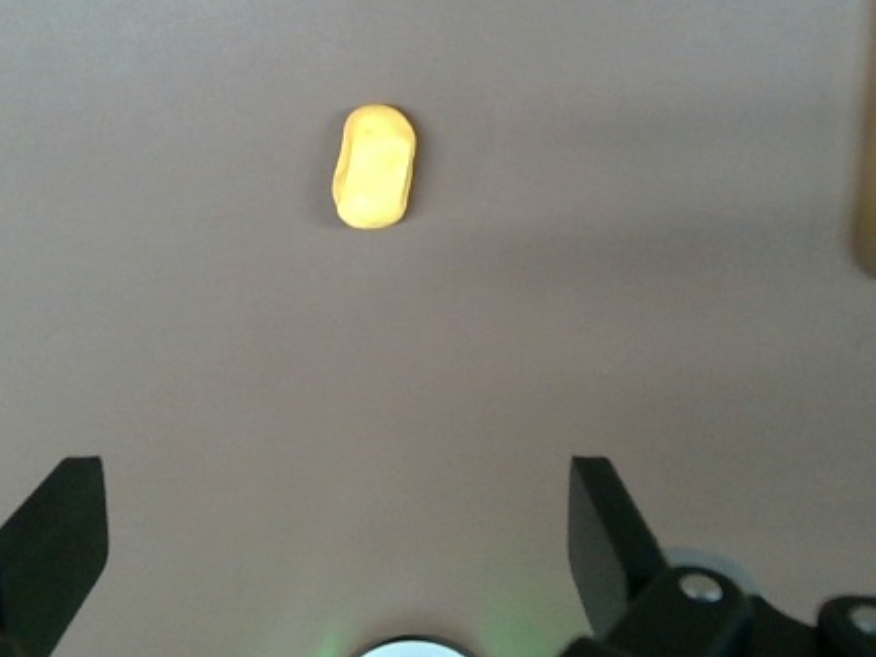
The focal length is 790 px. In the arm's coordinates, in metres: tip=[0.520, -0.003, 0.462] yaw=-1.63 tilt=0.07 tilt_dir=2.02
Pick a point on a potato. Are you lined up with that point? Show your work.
Potato: at (374, 165)
Where the gripper would land: (412, 217)
Gap right in the picture: about -0.026 m
Gap up in the picture: about 0.045 m
Picture right, in the arm's axes = (cos(yaw), sin(yaw)) = (cos(-1.63), sin(-1.63)) = (-0.059, -0.998)
Picture up, in the arm's axes = (-sin(yaw), cos(yaw)) = (0.998, -0.059)
Move = gap right * picture right + gap up * picture up = -0.026 * (-0.059, -0.998) + 0.045 * (0.998, -0.059) = (0.046, 0.023) m
Target = tip + move = (0.520, -0.003) + (0.046, 0.023) = (0.566, 0.020) m
Distance to move = sqrt(0.046^2 + 0.023^2) = 0.051 m
Lined up (within 0.02 m)? 0.051 >= 0.02, so no
